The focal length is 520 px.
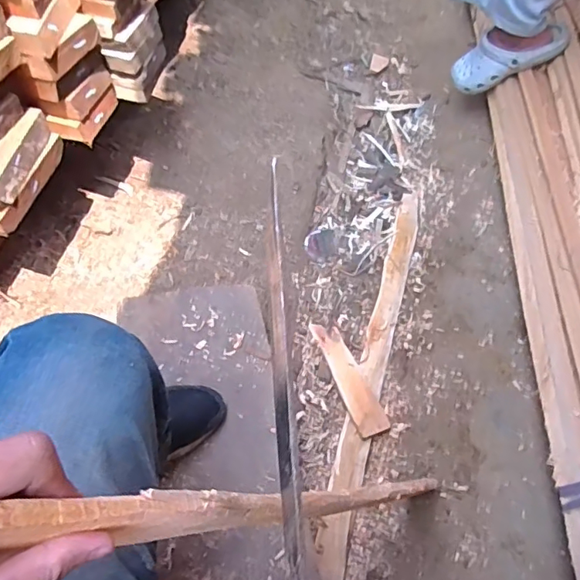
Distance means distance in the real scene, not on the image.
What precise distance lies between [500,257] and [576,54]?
0.462 meters

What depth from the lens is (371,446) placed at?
989 mm

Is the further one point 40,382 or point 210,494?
point 40,382

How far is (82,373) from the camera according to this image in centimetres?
33.6

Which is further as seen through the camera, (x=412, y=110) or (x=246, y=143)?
(x=412, y=110)

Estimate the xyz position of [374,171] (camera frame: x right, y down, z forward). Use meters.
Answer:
(0.213, -0.298, 1.291)

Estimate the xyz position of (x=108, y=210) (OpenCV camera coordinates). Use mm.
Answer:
(-382, -167, 1099)

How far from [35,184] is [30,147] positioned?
56mm

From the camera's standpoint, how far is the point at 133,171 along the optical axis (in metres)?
1.169

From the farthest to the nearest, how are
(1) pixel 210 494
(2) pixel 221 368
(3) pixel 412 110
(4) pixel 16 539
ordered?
(3) pixel 412 110 > (2) pixel 221 368 > (1) pixel 210 494 > (4) pixel 16 539

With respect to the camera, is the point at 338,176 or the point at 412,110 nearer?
the point at 338,176

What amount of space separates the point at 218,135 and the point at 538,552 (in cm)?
108.2

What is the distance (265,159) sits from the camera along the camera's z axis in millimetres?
1229

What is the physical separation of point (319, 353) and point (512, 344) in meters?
0.378

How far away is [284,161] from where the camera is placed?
119.9 centimetres

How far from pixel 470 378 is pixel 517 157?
18.99 inches

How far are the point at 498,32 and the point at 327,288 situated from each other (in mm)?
686

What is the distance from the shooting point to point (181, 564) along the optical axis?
70.8 centimetres

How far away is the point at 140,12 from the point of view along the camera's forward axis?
925 mm

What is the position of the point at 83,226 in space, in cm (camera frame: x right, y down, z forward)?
(-42.1, -12.9, 106.5)

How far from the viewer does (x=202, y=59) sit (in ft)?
4.541

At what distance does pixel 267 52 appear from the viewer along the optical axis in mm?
1485

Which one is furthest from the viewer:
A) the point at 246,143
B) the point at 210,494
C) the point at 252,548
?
the point at 246,143
